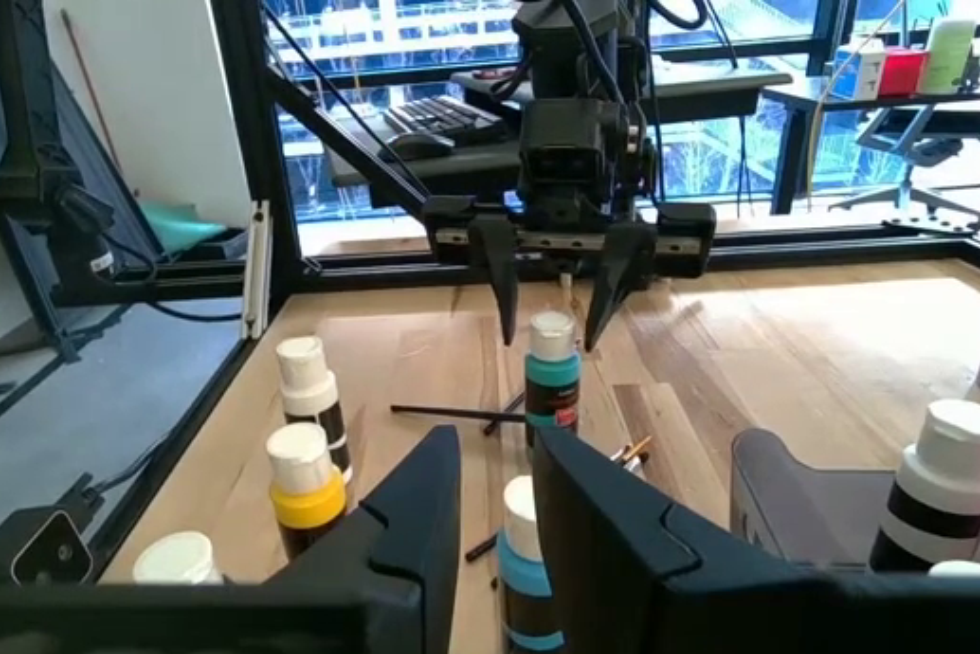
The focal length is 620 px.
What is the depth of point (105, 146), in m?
3.278
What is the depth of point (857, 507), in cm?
28.4
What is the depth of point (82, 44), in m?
3.196
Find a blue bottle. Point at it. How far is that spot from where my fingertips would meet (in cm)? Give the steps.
Where the fingertips would meet: pixel (506, 445), depth ≈ 10.9 cm
Blue bottle: pixel (554, 361), depth ≈ 36.4 cm
Forward = object depth - fingertip depth = 36.4 - 10.9 = 25.5 cm
Right of the fingertips ≈ 5.3 cm
Down from the fingertips ≈ -0.6 cm
Total distance = sqrt(forward^2 + right^2 + down^2) = sqrt(25.5^2 + 5.3^2 + (-0.6)^2) = 26.1 cm
